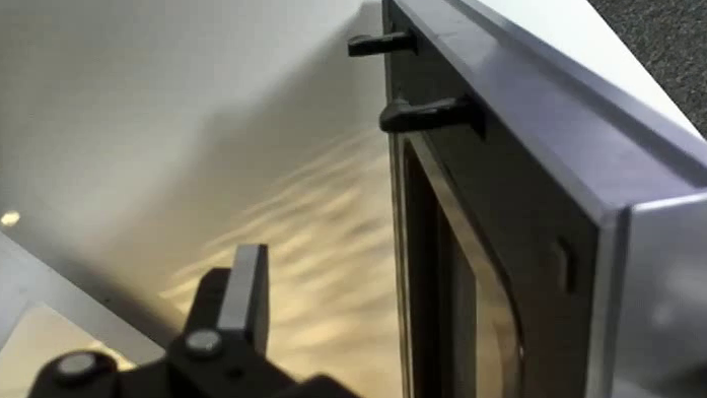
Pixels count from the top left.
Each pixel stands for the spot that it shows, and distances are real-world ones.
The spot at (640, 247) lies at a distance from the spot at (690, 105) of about 57.8 inches.
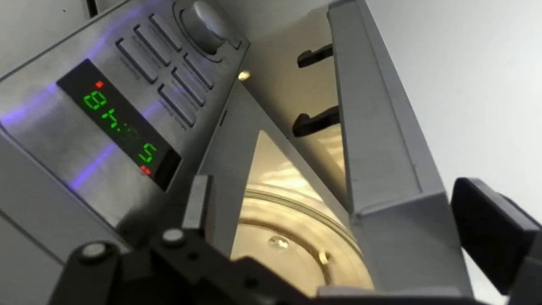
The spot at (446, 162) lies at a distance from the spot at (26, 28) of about 15.5 inches.
